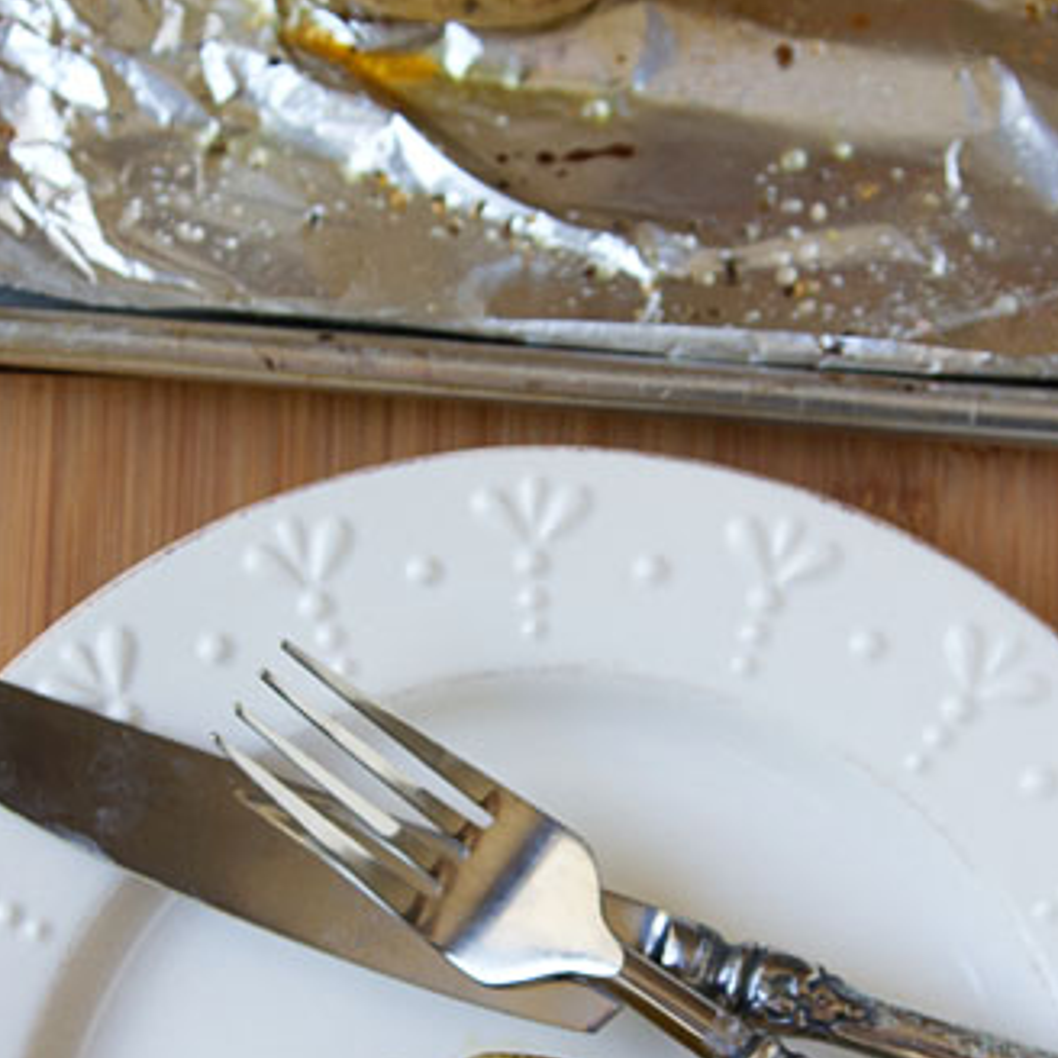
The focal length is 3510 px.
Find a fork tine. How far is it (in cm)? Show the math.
Pixel: (401, 733)
Edges: (282, 646), (491, 801)
Size in pixels = sqrt((491 - 282)^2 + (801 - 646)^2) = 260 px
Physical size: about 4.5 cm
Depth = focal length * physical size / size in pixels = 3510 * 4.5 / 260 = 60.8 cm
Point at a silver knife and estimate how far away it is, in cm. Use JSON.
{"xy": [182, 827], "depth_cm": 61.3}
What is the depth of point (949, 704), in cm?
62.0
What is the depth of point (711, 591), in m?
0.623
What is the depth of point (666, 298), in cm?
66.5
